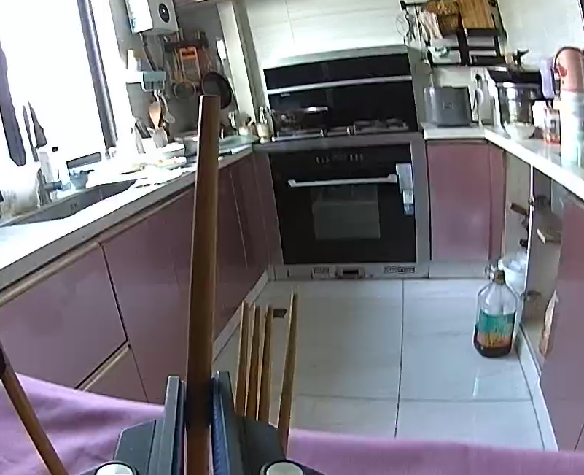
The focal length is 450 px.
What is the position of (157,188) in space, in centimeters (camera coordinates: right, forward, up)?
(-41.3, 134.7, 15.6)

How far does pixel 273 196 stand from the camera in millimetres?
2355

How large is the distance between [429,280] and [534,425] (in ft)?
3.714

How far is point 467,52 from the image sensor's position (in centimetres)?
234.4

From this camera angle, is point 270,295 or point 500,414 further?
point 270,295

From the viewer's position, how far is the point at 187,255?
5.102 feet

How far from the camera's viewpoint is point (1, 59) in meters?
1.422

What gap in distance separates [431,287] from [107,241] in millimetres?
1660

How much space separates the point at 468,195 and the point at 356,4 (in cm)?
128.4

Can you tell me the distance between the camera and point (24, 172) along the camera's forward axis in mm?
1349

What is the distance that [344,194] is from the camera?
2.274 metres

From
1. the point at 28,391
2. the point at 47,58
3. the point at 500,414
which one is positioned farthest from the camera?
the point at 47,58

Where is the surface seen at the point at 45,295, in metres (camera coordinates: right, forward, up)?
(-0.529, 0.857, -0.120)

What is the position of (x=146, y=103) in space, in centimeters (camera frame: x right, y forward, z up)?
(-75.0, 223.3, 73.3)

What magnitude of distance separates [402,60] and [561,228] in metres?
1.417

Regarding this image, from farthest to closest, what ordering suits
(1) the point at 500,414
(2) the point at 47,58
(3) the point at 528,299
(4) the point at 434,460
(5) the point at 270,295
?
(5) the point at 270,295, (2) the point at 47,58, (3) the point at 528,299, (1) the point at 500,414, (4) the point at 434,460

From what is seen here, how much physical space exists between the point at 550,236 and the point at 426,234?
884 mm

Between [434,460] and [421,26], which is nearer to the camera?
[434,460]

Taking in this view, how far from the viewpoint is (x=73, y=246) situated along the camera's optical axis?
96.5cm

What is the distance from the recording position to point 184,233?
1.549m

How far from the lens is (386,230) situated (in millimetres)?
2292

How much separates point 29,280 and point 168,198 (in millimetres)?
678

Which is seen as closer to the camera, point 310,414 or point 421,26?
point 310,414
